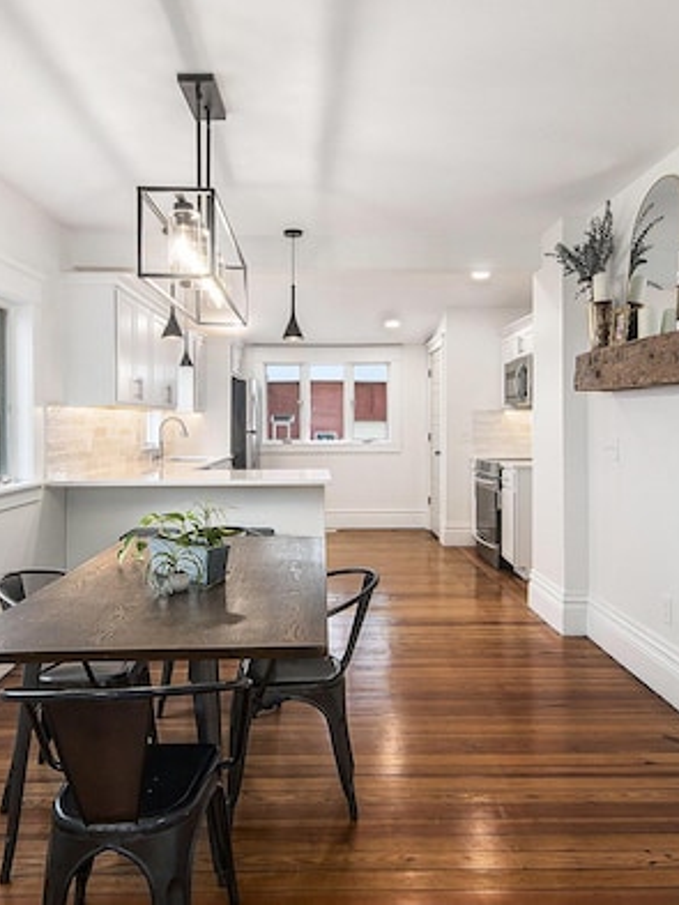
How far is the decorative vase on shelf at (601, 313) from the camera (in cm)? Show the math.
Opposite edges: (601, 271), (601, 346)
True size ~ 37.1 cm
Size in pixels = 346 - 271 = 75 px
Focal length ~ 700 px
Depth = focal length * true size / size in pixels = 700 * 37.1 / 75 = 346.3 cm
